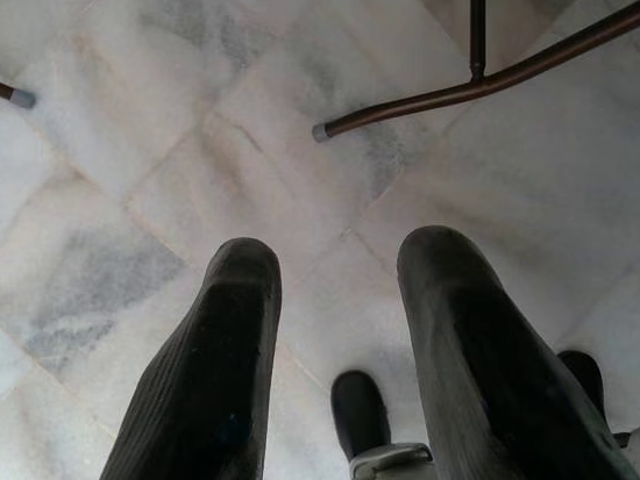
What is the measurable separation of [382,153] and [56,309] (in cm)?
53.5

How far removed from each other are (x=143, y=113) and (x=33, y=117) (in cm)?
17.8

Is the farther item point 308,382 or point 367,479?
point 308,382

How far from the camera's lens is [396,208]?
697 mm

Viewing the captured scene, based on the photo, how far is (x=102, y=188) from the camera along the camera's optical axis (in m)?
0.709

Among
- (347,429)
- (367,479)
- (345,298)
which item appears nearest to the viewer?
(367,479)

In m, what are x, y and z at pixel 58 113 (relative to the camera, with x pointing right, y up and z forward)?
(-0.409, 0.199, 0.729)

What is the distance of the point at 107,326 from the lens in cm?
68.2

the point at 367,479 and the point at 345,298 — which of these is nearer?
the point at 367,479

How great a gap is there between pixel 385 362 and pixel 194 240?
1.073 feet

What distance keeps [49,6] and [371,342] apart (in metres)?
0.744

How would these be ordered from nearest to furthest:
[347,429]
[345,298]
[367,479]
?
[367,479], [347,429], [345,298]

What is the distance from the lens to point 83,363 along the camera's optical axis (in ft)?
2.220

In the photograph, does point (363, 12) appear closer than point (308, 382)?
No

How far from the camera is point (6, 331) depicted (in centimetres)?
68.5

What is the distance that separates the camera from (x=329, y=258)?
27.10 inches

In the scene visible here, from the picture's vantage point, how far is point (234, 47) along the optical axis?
2.413ft

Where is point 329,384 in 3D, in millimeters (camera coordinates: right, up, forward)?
(14, -203, 665)

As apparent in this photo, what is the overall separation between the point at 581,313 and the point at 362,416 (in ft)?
1.128

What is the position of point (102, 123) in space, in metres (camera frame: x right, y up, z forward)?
(-0.336, 0.180, 0.724)

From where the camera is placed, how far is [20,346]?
2.238 ft

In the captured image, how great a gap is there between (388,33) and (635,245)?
1.576 ft

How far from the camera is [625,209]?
2.269 ft
